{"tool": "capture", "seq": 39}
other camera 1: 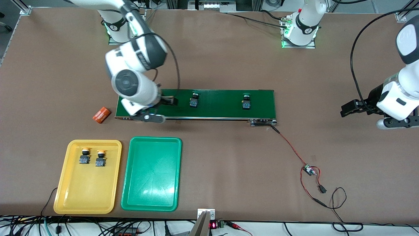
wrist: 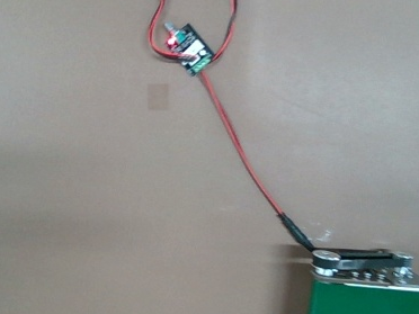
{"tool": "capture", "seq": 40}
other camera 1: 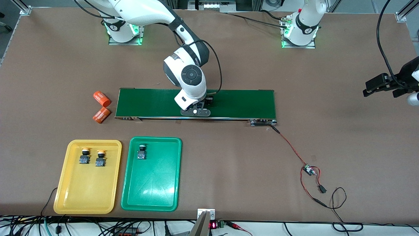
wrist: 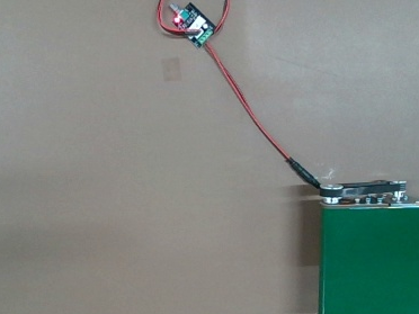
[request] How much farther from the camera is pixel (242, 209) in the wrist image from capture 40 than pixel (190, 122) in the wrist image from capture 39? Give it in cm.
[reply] 10.5 cm
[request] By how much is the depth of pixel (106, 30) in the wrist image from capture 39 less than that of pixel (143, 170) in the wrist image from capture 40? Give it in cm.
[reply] 10.6 cm
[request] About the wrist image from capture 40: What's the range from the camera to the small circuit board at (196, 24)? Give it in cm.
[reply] About 56.3 cm
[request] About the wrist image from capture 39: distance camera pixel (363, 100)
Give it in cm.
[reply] About 52.5 cm
